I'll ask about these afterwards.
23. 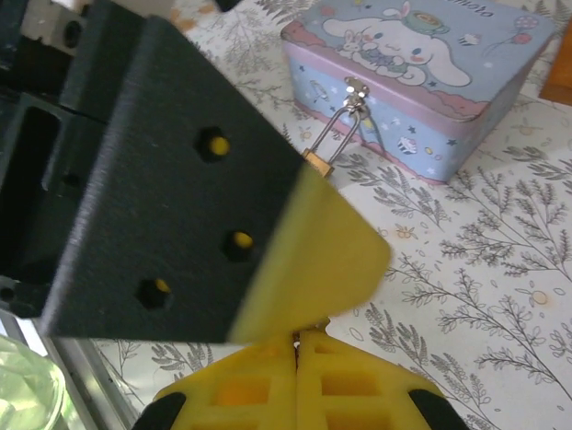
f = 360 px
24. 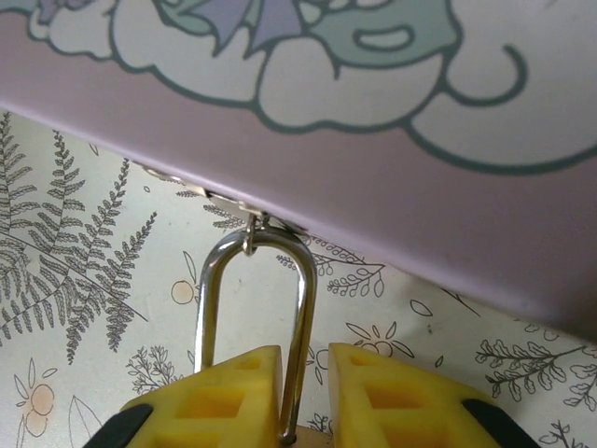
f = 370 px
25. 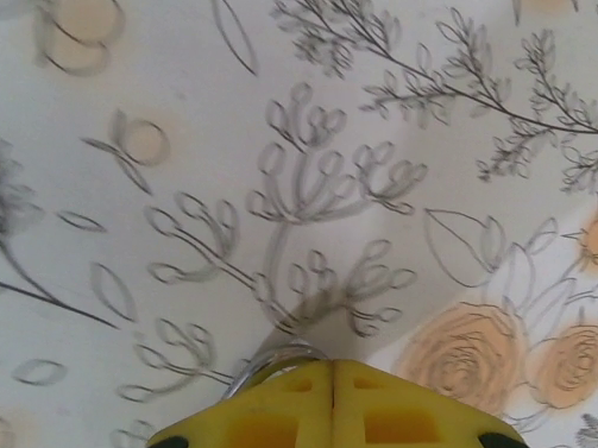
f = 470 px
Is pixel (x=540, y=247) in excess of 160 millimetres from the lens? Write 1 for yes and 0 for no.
0
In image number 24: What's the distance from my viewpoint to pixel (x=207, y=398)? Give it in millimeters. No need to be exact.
72 millimetres
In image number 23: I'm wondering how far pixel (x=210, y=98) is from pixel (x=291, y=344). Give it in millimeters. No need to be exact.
56 millimetres
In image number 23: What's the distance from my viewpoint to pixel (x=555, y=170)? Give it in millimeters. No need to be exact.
278 millimetres
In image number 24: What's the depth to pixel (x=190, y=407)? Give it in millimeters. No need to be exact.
66 millimetres
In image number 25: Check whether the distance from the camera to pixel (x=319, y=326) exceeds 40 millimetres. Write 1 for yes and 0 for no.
1
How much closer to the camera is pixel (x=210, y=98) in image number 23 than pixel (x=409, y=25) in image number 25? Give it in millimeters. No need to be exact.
30 millimetres
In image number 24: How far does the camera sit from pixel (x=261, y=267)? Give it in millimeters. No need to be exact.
115 millimetres
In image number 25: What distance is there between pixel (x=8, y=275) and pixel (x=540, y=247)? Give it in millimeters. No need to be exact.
111 millimetres
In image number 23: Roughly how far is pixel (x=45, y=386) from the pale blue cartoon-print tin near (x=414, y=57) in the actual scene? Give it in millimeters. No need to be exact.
321 millimetres
